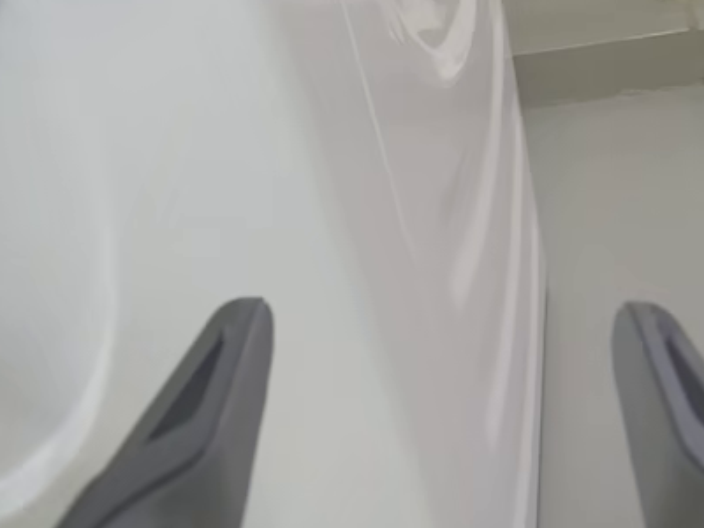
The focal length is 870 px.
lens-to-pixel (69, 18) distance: 0.219 meters
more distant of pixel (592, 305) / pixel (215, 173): pixel (592, 305)
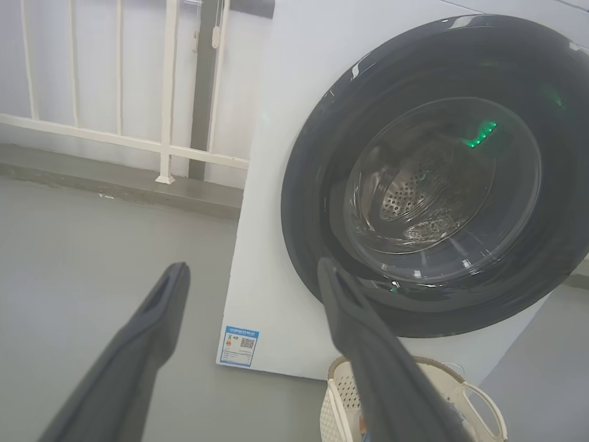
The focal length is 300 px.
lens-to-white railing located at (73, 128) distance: 1.097 meters
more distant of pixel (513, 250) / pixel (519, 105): pixel (513, 250)
